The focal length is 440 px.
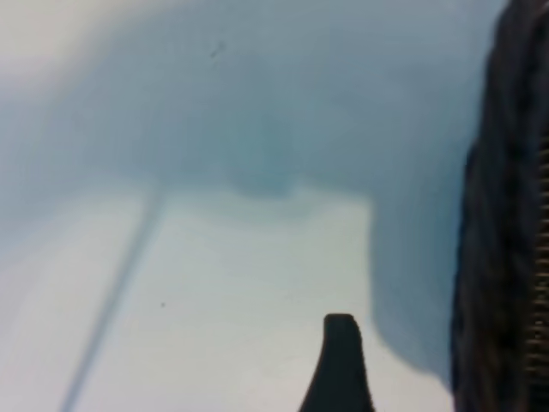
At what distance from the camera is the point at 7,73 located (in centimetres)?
19.6
